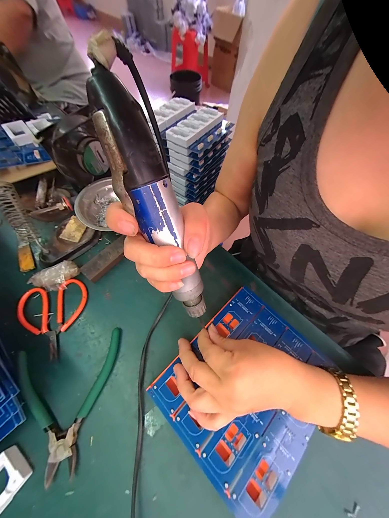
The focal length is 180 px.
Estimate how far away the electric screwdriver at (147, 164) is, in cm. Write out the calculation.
Opposite edges: (101, 30), (190, 315)
Real size across the line of sight ~ 27.2 cm
Size in pixels = sqrt((190 - 101)**2 + (315 - 30)**2) = 299 px
Distance = focal length * real size / size in pixels = 180 * 27.2 / 299 = 16.4 cm
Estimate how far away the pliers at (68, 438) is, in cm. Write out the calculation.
Opposite edges: (119, 328), (45, 488)
Real size across the line of sight ~ 22.0 cm
Size in pixels = sqrt((119 - 45)**2 + (488 - 328)**2) = 176 px
Distance = focal length * real size / size in pixels = 180 * 22.0 / 176 = 22.5 cm
